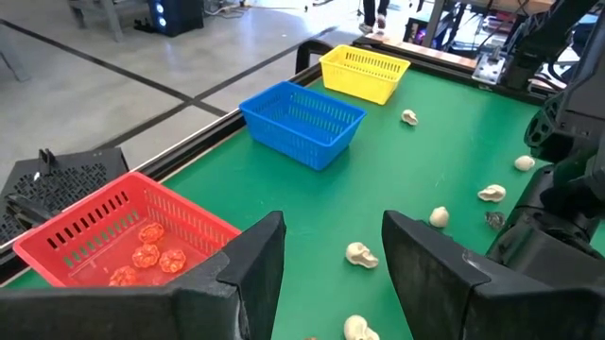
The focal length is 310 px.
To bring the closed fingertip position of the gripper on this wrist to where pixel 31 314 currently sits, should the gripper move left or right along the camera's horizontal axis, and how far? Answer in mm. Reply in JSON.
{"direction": "left", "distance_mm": 42}

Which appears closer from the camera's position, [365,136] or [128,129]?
[365,136]

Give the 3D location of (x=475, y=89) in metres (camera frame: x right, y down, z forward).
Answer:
(0.375, -0.183, 0.670)

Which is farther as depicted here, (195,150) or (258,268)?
(195,150)

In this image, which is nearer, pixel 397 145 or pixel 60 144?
pixel 397 145

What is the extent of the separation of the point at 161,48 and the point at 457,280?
3.03 metres

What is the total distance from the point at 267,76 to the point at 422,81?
182.8cm

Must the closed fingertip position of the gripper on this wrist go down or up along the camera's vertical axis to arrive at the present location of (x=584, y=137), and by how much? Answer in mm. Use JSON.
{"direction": "up", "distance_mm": 47}

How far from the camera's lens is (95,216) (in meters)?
0.29

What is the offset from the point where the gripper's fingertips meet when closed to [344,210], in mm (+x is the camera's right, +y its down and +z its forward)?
(37, 26, 260)

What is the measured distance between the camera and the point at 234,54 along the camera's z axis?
8.600 ft

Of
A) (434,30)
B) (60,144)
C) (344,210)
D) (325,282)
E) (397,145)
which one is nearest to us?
(325,282)

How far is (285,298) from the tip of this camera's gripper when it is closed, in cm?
20.0

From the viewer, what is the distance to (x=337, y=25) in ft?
11.41

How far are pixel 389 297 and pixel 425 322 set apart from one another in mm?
235

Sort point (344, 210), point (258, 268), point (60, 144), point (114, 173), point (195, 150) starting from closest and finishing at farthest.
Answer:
1. point (258, 268)
2. point (344, 210)
3. point (195, 150)
4. point (114, 173)
5. point (60, 144)

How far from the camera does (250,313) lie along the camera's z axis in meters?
0.07

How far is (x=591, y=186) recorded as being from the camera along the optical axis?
199 millimetres

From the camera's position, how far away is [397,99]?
0.60m

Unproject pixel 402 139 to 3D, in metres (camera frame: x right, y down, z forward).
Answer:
(0.157, -0.054, 0.497)

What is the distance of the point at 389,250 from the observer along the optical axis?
0.10 metres

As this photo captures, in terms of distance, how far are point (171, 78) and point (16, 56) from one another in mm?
962

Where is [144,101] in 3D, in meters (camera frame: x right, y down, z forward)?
(-1.022, -0.449, 1.927)

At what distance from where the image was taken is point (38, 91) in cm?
191.9

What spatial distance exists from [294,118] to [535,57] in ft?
1.59

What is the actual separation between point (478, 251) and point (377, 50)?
1.911 feet

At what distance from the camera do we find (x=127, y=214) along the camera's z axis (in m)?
0.31
